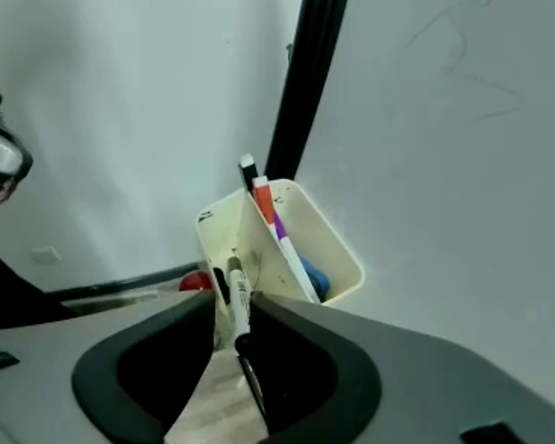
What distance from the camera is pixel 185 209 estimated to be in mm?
797

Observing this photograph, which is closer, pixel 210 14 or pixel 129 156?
pixel 210 14

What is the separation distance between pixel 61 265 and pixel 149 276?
38.6 cm

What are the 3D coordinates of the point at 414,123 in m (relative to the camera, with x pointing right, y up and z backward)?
(0.078, 0.051, -0.113)

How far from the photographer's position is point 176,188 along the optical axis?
0.703 m

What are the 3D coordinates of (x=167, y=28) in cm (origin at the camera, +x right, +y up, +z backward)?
(-23.1, 42.2, -35.2)

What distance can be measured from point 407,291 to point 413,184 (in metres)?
0.070

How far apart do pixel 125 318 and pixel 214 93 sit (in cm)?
60.3

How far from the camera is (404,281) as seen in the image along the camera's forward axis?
5.80 inches

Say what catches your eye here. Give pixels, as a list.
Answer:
- white whiteboard marker [232,282]

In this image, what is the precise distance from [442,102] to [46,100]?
2.225 ft

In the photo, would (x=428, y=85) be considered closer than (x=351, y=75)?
Yes

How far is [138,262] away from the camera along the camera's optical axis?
88.6 cm

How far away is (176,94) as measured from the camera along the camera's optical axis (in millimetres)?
481

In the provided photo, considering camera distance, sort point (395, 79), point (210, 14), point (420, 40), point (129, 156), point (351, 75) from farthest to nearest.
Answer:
1. point (129, 156)
2. point (210, 14)
3. point (351, 75)
4. point (395, 79)
5. point (420, 40)

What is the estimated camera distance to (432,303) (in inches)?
5.17

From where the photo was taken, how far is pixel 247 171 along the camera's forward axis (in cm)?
19.0

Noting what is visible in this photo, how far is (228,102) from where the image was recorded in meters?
0.570
